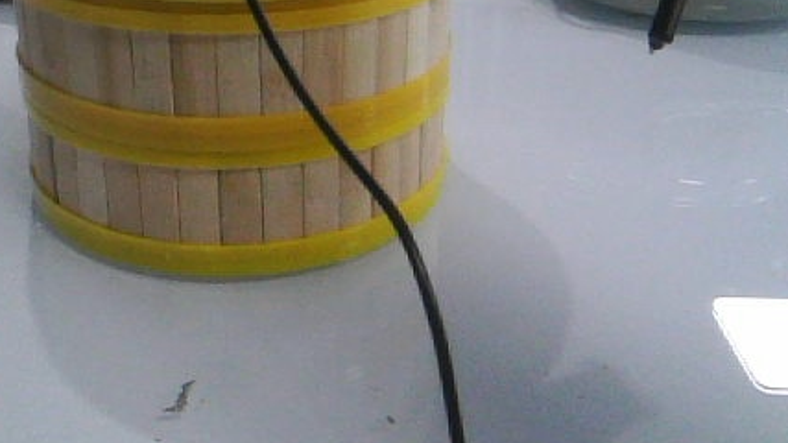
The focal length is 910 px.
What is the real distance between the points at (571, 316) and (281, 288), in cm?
12.4
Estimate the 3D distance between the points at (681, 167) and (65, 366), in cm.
34.2
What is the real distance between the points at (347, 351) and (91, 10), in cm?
17.2
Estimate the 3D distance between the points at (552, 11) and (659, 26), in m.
0.500
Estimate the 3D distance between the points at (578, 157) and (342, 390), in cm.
23.4
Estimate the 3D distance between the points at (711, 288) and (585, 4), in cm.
37.9
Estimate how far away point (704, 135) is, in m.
0.536
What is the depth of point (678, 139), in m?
0.531
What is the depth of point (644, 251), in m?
0.425
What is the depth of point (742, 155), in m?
0.509
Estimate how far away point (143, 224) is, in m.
0.397
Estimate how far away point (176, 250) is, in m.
0.396
